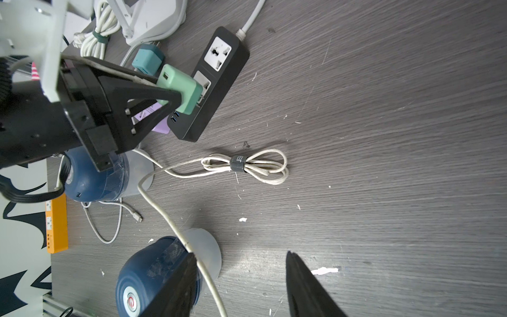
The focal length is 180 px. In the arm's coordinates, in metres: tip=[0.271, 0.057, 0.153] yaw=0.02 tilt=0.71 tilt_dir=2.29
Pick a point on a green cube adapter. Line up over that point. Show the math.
Green cube adapter: pixel (173, 79)
Going straight down, the gripper lands at: (301, 210)
Error right in the image ≈ -0.114 m
Error up in the image ≈ 0.138 m
Image right, in the arm's axes = (cos(yaw), sin(yaw)) = (cos(0.02), sin(0.02)) = (1.000, 0.020)
Image up, in the arm's axes = (-sin(yaw), cos(yaw)) = (-0.020, 1.000)
Move = error right * image right + error up * image up = -0.114 * (1.000, 0.020) + 0.138 * (-0.020, 1.000) = (-0.117, 0.136) m
Goal = tip + move = (0.271, 0.057) + (-0.117, 0.136) = (0.154, 0.193) m
Distance to move = sqrt((-0.117)^2 + 0.136^2) = 0.179 m
Lined up before moving (within 0.02 m)? 0.179 >= 0.02, so no
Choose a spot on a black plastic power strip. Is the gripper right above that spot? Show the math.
Black plastic power strip: pixel (187, 126)
Going straight down, the gripper lands at: (301, 210)
Error right in the image ≈ -0.156 m
Error up in the image ≈ 0.107 m
Image right, in the arm's axes = (cos(yaw), sin(yaw)) = (cos(0.02), sin(0.02)) = (1.000, 0.020)
Image up, in the arm's axes = (-sin(yaw), cos(yaw)) = (-0.020, 1.000)
Move = error right * image right + error up * image up = -0.156 * (1.000, 0.020) + 0.107 * (-0.020, 1.000) = (-0.158, 0.104) m
Goal = tip + move = (0.271, 0.057) + (-0.158, 0.104) = (0.113, 0.161) m
Distance to move = sqrt((-0.158)^2 + 0.104^2) = 0.189 m
Lined up (within 0.02 m)? 0.189 >= 0.02, so no
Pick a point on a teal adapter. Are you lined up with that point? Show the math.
Teal adapter: pixel (146, 62)
Going straight down, the gripper lands at: (301, 210)
Error right in the image ≈ -0.255 m
Error up in the image ≈ 0.225 m
Image right, in the arm's axes = (cos(yaw), sin(yaw)) = (cos(0.02), sin(0.02)) = (1.000, 0.020)
Image up, in the arm's axes = (-sin(yaw), cos(yaw)) = (-0.020, 1.000)
Move = error right * image right + error up * image up = -0.255 * (1.000, 0.020) + 0.225 * (-0.020, 1.000) = (-0.260, 0.220) m
Goal = tip + move = (0.271, 0.057) + (-0.260, 0.220) = (0.011, 0.277) m
Distance to move = sqrt((-0.260)^2 + 0.220^2) = 0.341 m
Lined up (within 0.02 m)? 0.341 >= 0.02, so no
